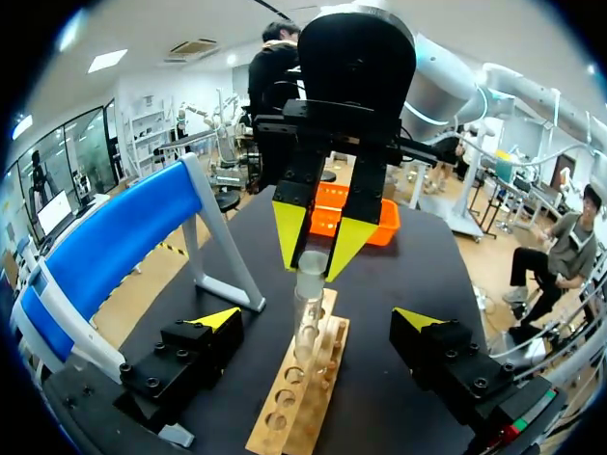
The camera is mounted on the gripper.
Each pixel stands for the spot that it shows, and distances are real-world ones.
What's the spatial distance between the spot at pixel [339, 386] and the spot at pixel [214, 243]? The distance is about 17.3 inches.
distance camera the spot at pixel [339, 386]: I'd say 9.0 inches.
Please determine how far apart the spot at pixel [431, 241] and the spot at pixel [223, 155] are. roughly 110.3 inches
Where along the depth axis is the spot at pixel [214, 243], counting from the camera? 19.9 inches or so.
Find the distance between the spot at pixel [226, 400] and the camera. I'd say 8.0 inches.
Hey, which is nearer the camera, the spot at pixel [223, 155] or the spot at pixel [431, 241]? I'd say the spot at pixel [431, 241].
